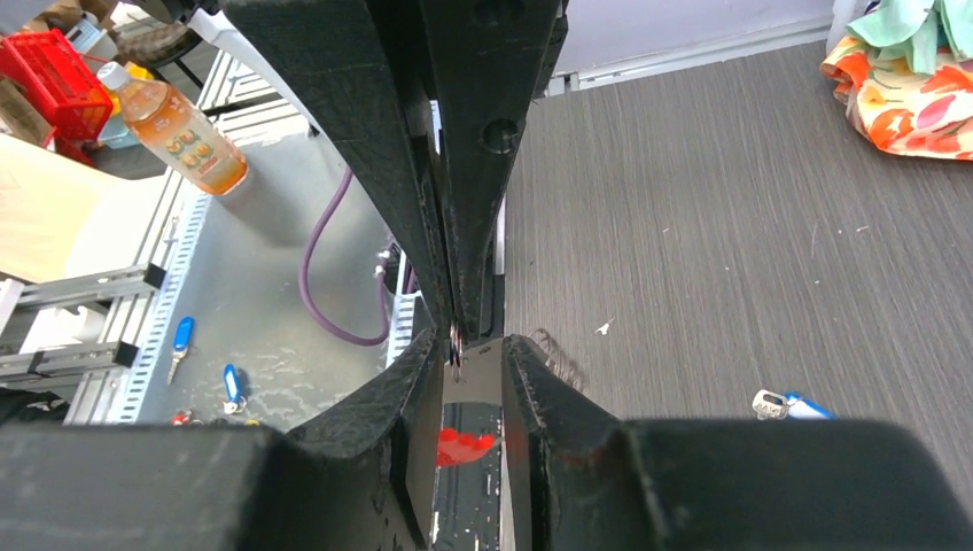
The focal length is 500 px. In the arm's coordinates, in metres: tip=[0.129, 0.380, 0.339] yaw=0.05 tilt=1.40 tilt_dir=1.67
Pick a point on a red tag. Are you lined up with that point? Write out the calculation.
Red tag: pixel (464, 448)
Going straight down, the gripper lands at: (580, 485)
Error right in the picture ~ -0.104 m
Error up in the picture ~ 0.037 m
Picture right, in the arm's axes = (cos(yaw), sin(yaw)) = (cos(0.05), sin(0.05)) = (0.999, 0.050)
Picture up, in the arm's axes = (-sin(yaw), cos(yaw)) = (-0.050, 0.999)
Move = error right * picture right + error up * picture up = -0.104 * (0.999, 0.050) + 0.037 * (-0.050, 0.999) = (-0.106, 0.032) m
New position = tip + move = (0.129, 0.380) + (-0.106, 0.032) = (0.023, 0.412) m
Length of the move = sqrt((-0.106)**2 + 0.032**2) = 0.111 m
Lined up (within 0.02 m)? 0.111 >= 0.02, so no
